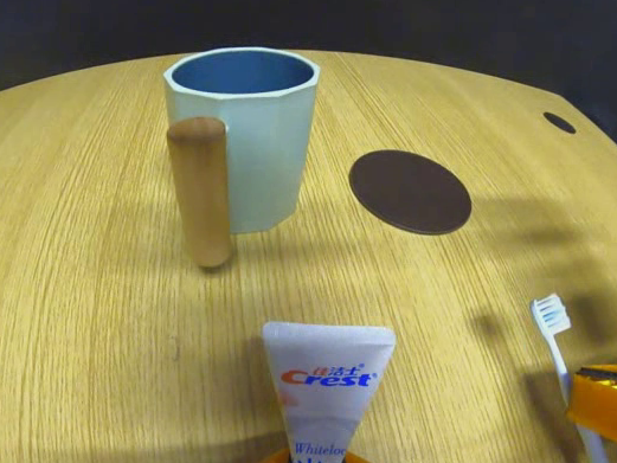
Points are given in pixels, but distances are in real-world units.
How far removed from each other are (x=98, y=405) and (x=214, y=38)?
0.48m

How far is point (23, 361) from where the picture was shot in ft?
0.51

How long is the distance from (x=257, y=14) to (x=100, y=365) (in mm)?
470

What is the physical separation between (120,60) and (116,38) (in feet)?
0.14

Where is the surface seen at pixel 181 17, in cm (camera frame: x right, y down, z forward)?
(-15.5, -32.0, 39.2)

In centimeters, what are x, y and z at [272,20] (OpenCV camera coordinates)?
(-4.4, -31.7, 42.3)

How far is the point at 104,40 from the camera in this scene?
392 mm

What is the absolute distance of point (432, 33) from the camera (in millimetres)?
453

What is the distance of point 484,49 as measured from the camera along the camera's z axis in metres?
0.47

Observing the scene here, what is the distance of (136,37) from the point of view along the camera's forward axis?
0.40 metres

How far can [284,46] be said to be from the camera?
1.520 ft

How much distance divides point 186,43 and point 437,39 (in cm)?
34.2

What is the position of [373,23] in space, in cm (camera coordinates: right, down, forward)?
(8.6, -32.6, 43.7)

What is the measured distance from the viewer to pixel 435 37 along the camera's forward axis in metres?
0.46

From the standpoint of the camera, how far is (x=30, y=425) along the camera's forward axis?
0.13 m

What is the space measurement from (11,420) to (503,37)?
0.71 m

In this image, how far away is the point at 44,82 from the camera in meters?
0.40
